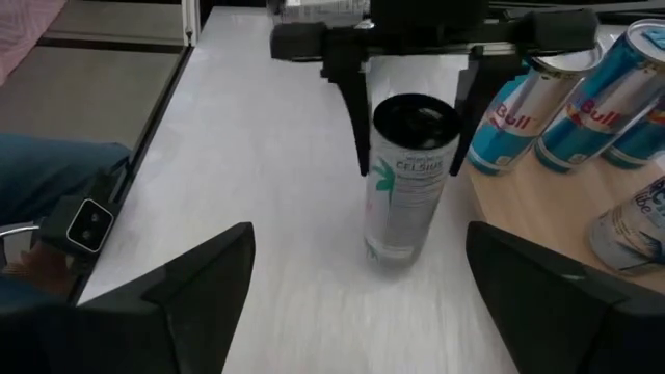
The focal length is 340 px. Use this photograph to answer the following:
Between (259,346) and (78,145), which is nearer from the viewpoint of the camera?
(259,346)

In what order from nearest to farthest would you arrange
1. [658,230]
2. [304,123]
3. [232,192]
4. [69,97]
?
[658,230] → [232,192] → [304,123] → [69,97]

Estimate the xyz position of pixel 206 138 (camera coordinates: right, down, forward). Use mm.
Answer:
(-155, -61, 425)

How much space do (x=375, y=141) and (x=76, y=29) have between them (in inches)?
88.66

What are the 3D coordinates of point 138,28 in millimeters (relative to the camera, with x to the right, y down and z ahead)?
(-1019, -849, 1794)

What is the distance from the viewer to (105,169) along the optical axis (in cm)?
36.1

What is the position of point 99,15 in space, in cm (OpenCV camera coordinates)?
(-127.9, -95.7, 186.2)

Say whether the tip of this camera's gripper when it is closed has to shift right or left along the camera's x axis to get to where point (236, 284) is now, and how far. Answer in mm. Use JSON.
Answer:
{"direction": "left", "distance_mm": 35}

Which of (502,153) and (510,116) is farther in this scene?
(502,153)

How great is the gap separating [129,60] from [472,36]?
1.876m

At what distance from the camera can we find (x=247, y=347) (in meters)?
0.300

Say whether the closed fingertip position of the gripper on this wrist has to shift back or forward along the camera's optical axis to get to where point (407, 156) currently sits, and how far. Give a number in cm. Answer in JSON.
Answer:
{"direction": "forward", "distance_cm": 9.7}

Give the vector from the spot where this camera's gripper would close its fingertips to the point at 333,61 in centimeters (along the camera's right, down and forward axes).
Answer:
(-0.8, -9.2, 8.9)

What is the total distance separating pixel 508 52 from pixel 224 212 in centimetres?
30.0

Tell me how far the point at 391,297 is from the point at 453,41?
229 mm

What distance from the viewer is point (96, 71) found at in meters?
1.613

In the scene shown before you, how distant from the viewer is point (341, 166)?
1.320 feet

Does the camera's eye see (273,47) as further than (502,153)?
No

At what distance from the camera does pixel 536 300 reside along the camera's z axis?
0.255 feet

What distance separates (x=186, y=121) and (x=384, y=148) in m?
0.324

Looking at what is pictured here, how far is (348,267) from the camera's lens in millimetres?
338

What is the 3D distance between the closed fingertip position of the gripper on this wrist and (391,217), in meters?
0.149

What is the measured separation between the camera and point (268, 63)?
1.631 ft

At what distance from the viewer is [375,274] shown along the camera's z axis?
13.16 inches

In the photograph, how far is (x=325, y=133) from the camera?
428 millimetres

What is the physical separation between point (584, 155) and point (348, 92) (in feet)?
0.813

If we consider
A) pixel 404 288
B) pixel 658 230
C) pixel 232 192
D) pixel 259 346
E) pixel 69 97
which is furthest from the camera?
pixel 69 97
